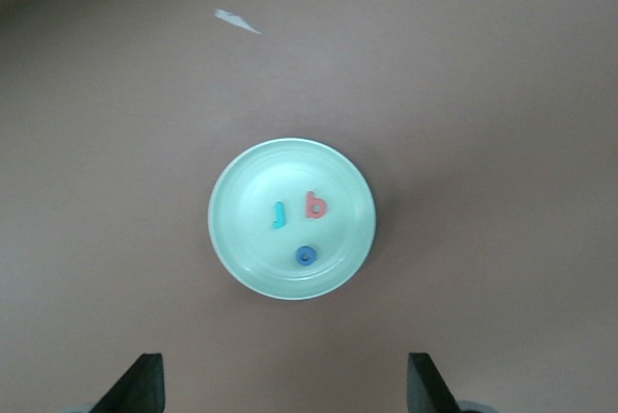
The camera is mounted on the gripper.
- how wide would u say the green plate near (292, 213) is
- 19.9 cm wide.
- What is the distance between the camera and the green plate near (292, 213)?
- Its depth is about 51.1 cm.
